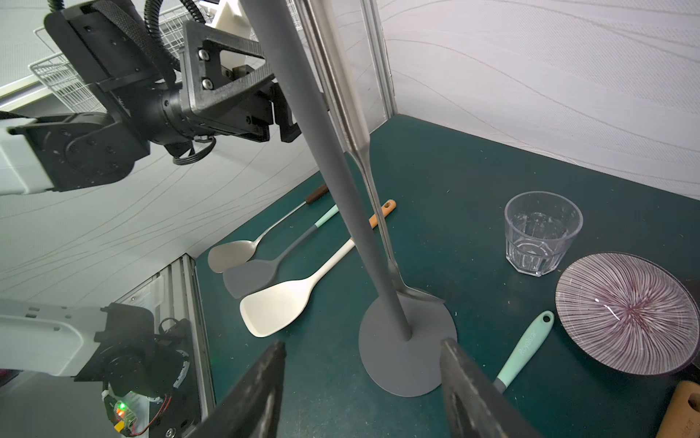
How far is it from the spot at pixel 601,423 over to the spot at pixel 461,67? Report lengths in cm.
61.1 centimeters
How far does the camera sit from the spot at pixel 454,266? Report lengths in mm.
413 millimeters
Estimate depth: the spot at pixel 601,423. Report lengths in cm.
25.1 centimeters
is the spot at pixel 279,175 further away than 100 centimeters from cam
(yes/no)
No
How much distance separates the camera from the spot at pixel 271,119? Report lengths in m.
0.235 meters
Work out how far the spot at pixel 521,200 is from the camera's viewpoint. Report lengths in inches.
13.9 inches
